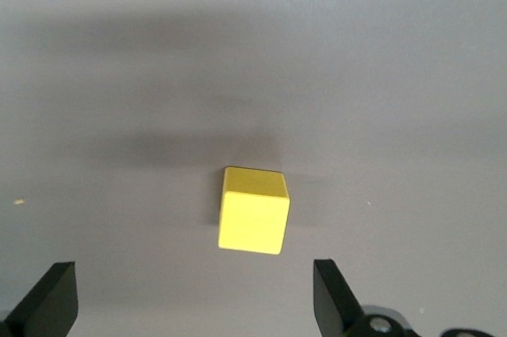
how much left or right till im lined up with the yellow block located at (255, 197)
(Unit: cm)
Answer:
4 cm to the right
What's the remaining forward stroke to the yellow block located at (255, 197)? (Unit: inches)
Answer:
5 in
